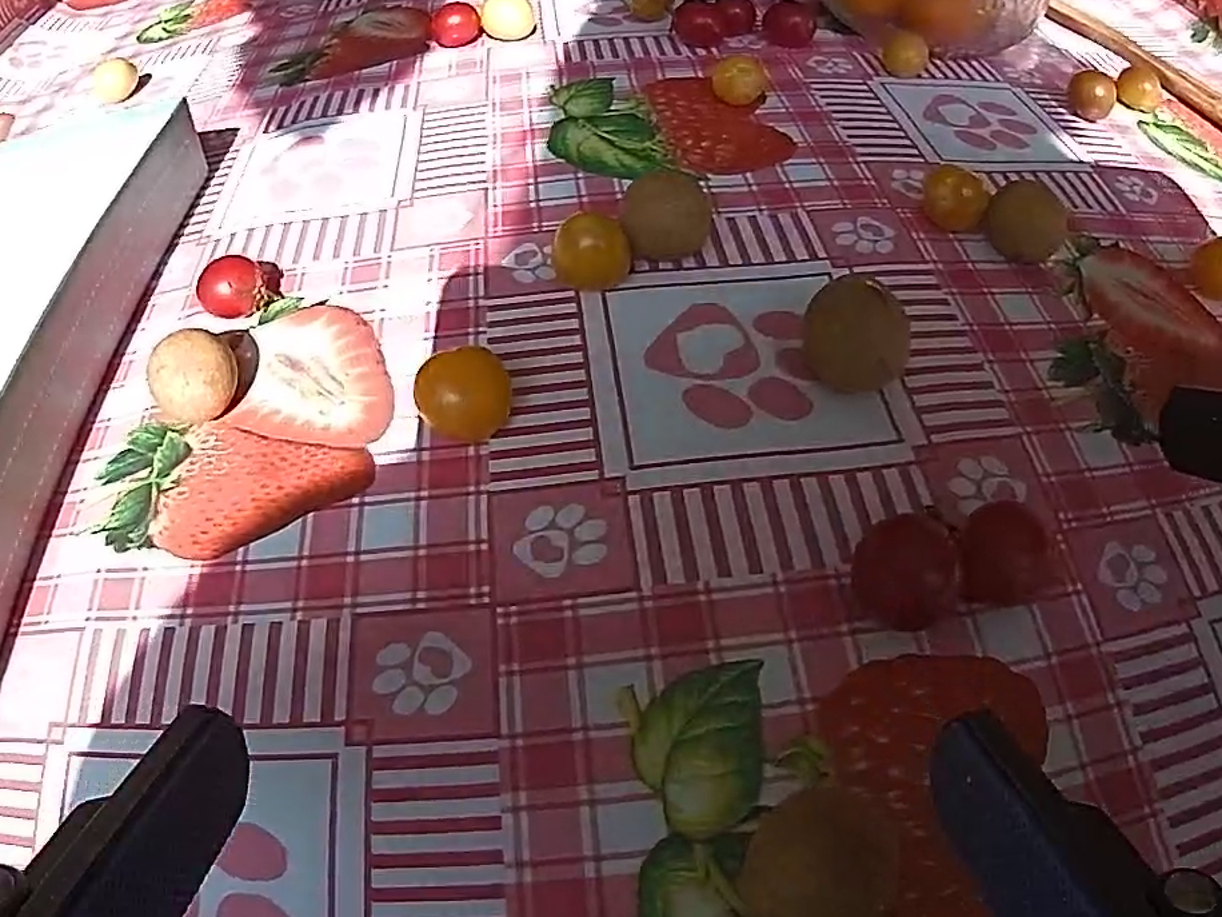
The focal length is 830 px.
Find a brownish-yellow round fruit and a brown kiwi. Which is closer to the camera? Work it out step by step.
Brownish-yellow round fruit: pixel (854, 338), depth ≈ 17.6 cm
Brown kiwi: pixel (669, 211), depth ≈ 21.1 cm
Compare the depths: 17.6 < 21.1
Closer to the camera: brownish-yellow round fruit
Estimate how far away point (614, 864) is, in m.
0.13
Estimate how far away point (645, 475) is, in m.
0.18
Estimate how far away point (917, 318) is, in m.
0.21
